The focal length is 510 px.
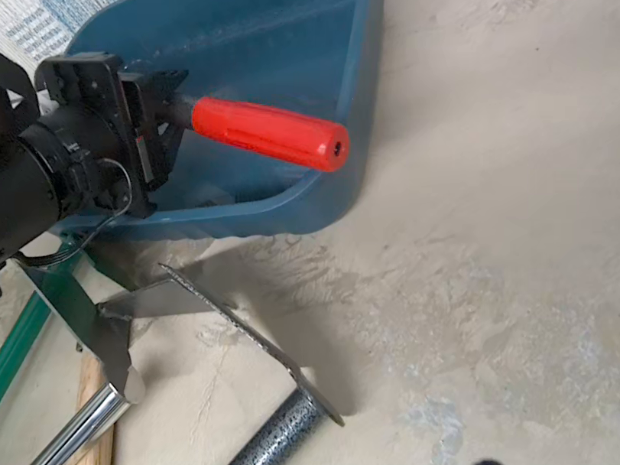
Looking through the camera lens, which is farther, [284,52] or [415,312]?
[284,52]

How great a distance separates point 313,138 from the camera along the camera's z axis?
290mm

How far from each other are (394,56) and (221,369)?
0.844ft

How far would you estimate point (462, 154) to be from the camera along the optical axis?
0.35 metres

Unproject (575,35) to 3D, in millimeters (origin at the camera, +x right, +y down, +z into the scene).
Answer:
(164, -117, 354)

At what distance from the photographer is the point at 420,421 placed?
0.968ft

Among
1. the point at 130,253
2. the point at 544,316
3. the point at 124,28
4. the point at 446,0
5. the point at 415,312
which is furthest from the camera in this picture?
the point at 124,28

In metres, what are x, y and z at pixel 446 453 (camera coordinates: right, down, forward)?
(0.067, 0.104, 0.284)

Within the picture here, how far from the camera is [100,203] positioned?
12.96 inches

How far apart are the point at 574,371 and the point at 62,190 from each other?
281 millimetres

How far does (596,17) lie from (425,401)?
9.79 inches

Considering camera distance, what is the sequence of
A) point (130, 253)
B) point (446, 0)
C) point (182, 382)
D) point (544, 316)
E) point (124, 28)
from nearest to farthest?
point (544, 316)
point (182, 382)
point (446, 0)
point (130, 253)
point (124, 28)

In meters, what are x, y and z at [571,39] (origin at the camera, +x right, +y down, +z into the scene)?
(0.162, -0.115, 0.354)

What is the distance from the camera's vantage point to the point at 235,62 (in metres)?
0.49

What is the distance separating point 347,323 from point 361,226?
0.06 metres

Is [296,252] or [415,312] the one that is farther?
[296,252]

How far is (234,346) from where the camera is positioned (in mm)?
365

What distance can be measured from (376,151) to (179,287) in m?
0.17

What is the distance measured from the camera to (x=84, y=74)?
0.992ft

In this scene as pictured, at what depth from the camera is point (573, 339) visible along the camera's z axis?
0.927ft

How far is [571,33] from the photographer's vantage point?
1.166 feet

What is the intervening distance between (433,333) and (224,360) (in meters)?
0.14

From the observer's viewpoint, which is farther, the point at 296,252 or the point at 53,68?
the point at 296,252
